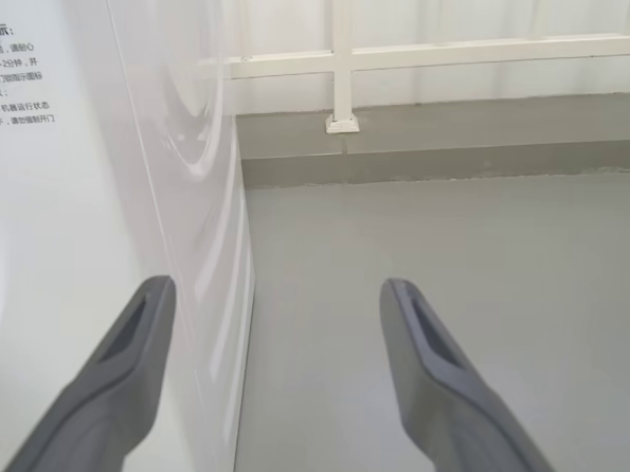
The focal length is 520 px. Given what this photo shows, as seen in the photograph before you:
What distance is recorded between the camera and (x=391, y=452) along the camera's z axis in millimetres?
585

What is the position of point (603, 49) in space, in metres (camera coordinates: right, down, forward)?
(0.566, -0.370, 1.058)

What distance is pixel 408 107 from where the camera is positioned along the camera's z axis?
120.7 cm

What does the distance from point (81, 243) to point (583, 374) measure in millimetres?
625

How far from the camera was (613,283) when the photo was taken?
0.816 metres

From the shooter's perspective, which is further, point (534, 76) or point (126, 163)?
point (534, 76)

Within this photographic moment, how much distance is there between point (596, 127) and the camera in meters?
1.106

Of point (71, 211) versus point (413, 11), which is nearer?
point (71, 211)

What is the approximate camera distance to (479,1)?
1.035 m

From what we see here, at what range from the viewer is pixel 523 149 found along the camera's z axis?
106.2 cm

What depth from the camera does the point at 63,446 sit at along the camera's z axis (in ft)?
0.219

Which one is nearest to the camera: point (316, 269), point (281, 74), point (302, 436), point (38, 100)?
point (38, 100)

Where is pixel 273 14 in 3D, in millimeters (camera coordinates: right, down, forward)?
(-83, -449, 1028)

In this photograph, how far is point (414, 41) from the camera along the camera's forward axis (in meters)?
1.074

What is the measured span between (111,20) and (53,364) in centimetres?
21.8

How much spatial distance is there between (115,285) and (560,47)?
41.13 inches

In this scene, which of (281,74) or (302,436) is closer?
(302,436)

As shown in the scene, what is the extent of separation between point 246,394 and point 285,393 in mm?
49

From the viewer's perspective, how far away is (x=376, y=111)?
3.936ft

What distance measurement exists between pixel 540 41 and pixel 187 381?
3.213 ft

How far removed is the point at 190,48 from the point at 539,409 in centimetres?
54.9

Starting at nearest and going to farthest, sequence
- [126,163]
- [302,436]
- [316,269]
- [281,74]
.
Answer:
1. [126,163]
2. [302,436]
3. [316,269]
4. [281,74]

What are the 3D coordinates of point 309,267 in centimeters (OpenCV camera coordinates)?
(-1.0, 5.1, 86.8)
